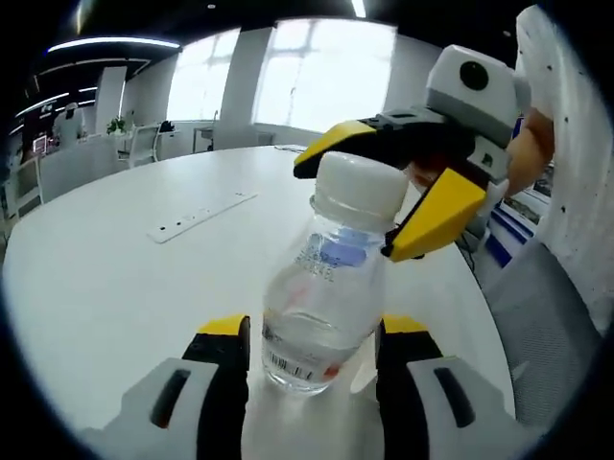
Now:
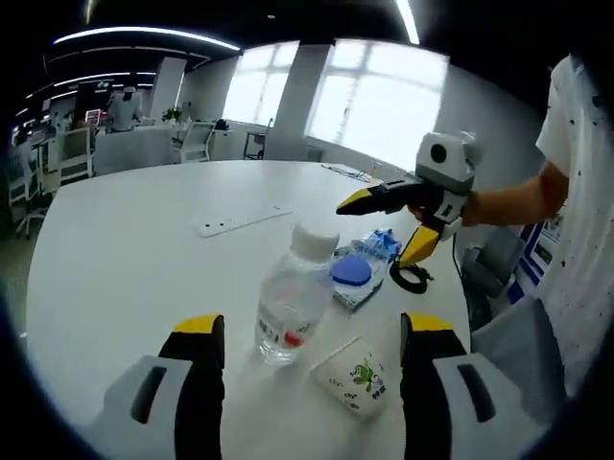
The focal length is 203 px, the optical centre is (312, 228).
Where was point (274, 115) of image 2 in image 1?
[219, 107]
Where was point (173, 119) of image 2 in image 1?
[117, 130]
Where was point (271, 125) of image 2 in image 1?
[216, 117]
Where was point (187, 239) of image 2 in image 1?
[141, 250]
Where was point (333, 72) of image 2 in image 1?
[276, 54]
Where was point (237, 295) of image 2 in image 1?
[217, 310]
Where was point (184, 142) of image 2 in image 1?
[131, 151]
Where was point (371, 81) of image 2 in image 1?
[316, 58]
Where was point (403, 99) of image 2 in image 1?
[351, 72]
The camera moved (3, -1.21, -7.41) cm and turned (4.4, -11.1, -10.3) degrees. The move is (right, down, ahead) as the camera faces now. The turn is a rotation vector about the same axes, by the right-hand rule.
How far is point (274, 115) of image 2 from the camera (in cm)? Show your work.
In image 1: (219, 107)
Lens distortion: too large to triangulate
Depth ≈ 306.8 cm
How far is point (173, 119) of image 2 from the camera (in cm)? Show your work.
In image 1: (117, 130)
Lens distortion: too large to triangulate
Depth ≈ 224.6 cm
